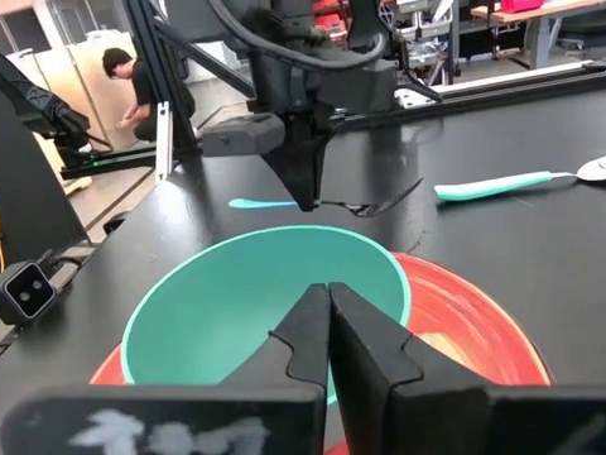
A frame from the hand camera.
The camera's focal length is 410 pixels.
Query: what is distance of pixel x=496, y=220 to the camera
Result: 38.0 centimetres.
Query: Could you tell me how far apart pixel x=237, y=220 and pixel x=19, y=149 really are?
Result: 208.5 centimetres.
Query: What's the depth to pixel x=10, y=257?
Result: 201.4 centimetres.
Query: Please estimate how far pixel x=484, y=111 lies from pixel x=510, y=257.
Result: 38.7 centimetres.
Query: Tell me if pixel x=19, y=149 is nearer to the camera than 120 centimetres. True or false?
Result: False.
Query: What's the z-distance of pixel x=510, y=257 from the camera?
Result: 33.0 centimetres.
